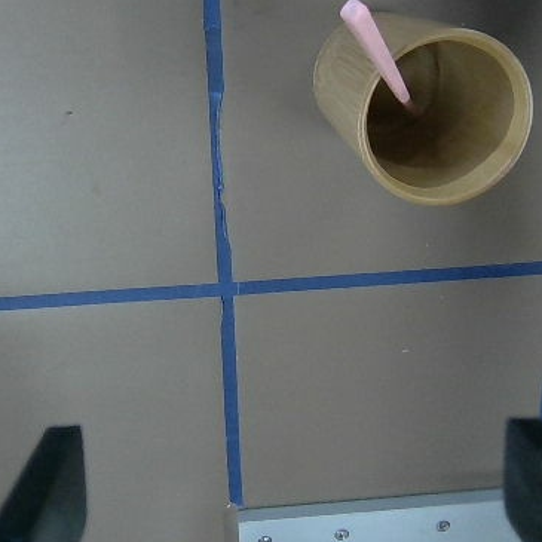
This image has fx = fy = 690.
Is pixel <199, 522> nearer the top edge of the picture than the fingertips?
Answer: no
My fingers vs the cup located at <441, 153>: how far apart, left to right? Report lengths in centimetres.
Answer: right 9.6 cm
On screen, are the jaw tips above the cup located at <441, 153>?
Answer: no
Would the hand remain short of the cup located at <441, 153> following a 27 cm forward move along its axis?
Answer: no
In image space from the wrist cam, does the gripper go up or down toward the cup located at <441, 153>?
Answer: up
